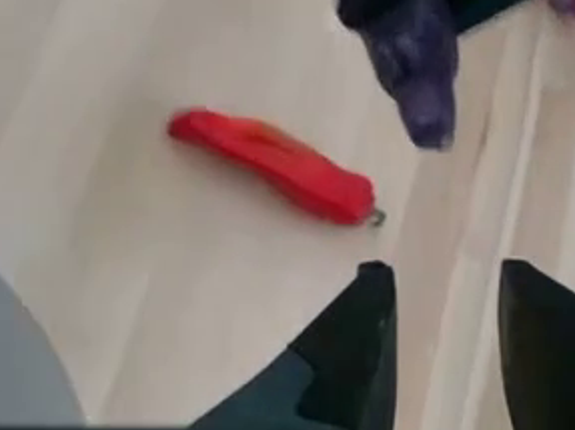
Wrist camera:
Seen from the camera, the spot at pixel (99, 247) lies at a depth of 351 millimeters.
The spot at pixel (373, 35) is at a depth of 142 millimeters.
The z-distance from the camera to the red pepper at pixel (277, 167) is 367 millimeters.
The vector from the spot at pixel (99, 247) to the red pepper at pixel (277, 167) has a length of 103 millimeters.
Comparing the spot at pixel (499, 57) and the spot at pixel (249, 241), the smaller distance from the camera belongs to the spot at pixel (249, 241).
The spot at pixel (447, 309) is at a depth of 431 millimeters.
